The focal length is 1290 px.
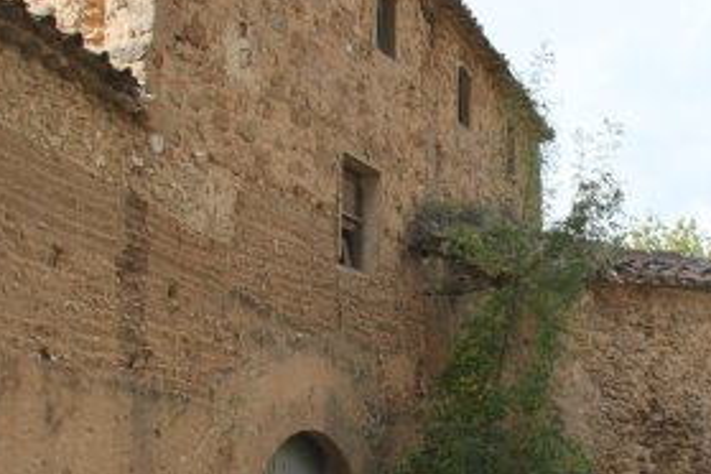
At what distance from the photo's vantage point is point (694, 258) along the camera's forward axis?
16982 mm

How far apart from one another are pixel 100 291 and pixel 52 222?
2.20 ft

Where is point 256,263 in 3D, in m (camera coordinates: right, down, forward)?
(-0.85, 0.23, 11.33)

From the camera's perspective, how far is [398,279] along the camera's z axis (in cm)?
1373

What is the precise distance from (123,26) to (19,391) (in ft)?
10.4

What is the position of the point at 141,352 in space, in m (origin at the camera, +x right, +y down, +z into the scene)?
(-1.56, 0.86, 9.73)

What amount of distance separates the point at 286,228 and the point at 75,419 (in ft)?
11.2

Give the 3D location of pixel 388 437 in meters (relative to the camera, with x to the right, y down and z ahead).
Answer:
(0.34, 2.03, 13.11)

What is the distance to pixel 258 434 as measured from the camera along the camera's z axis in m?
11.1

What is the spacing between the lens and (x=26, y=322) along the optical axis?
862 cm

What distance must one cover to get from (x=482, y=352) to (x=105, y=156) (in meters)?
4.84

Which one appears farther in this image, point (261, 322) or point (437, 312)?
point (437, 312)

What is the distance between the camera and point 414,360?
45.2 feet

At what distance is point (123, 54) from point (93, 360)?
7.99ft

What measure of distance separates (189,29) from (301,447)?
401 cm

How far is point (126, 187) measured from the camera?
9.78 m

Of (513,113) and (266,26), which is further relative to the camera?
(513,113)

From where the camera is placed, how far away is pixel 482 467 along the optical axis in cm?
1215

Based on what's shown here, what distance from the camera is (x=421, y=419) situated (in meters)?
13.5

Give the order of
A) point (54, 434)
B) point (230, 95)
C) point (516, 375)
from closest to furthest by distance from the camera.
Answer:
1. point (54, 434)
2. point (230, 95)
3. point (516, 375)

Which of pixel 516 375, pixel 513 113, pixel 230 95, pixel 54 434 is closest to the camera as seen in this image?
pixel 54 434

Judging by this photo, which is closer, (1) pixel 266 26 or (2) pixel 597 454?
(1) pixel 266 26

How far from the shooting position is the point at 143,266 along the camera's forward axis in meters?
9.88
